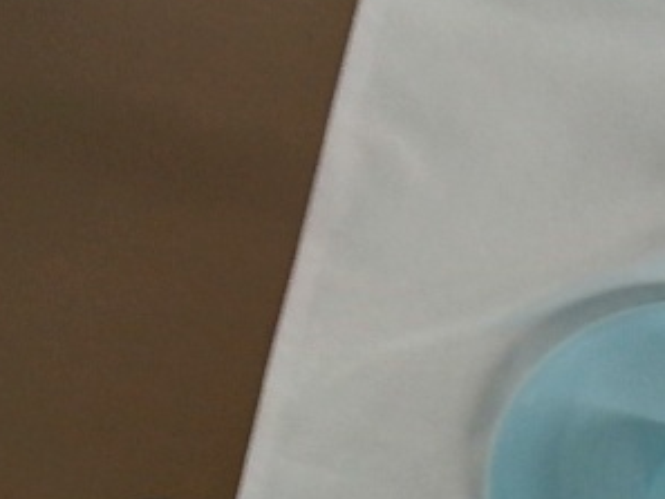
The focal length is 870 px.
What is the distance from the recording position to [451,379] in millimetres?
407

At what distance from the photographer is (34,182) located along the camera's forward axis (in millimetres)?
436

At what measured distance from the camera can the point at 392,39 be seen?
374 mm

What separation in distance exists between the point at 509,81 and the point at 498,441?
16.9 cm

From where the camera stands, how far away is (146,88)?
409mm

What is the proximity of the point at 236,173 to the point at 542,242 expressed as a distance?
0.470 feet

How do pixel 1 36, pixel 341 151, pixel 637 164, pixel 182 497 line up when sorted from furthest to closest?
1. pixel 182 497
2. pixel 1 36
3. pixel 341 151
4. pixel 637 164

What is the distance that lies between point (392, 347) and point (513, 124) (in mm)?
119

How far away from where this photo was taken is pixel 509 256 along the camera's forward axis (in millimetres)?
385

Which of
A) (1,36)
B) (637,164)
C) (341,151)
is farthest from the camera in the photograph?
(1,36)

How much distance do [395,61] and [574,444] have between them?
0.636ft

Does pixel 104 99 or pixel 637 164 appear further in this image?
pixel 104 99

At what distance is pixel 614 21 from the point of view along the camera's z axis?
0.35 metres

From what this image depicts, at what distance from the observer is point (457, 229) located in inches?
15.25

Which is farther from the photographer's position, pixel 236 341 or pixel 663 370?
pixel 236 341

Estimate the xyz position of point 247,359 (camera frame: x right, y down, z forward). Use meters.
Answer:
(-0.039, 0.052, 0.431)

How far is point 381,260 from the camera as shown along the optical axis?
0.40m

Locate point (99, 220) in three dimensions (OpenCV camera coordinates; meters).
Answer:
(-0.107, -0.014, 0.432)

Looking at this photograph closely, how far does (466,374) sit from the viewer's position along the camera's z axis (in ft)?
1.32

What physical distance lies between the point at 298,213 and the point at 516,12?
0.437ft

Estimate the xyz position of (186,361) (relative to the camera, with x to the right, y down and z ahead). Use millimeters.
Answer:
(-68, 54, 440)

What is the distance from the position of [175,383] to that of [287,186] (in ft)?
0.38

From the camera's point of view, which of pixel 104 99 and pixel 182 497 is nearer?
pixel 104 99
